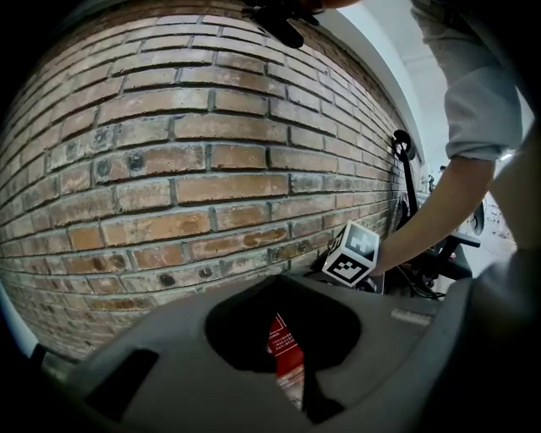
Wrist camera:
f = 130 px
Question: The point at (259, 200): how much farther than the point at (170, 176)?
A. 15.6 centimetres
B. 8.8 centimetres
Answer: B.

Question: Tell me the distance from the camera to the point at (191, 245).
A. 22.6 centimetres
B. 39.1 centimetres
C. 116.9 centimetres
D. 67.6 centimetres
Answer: A.

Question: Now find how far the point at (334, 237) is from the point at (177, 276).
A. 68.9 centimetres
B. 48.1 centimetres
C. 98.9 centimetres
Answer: B.

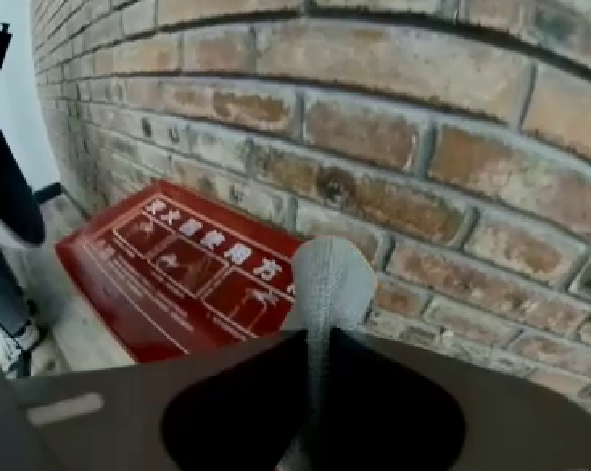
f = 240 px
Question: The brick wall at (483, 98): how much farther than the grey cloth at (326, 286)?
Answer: 2.5 centimetres

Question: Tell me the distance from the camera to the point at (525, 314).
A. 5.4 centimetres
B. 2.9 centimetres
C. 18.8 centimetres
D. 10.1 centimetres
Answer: C.

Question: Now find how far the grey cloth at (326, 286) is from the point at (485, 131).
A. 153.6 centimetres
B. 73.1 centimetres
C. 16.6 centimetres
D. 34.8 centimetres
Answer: C.

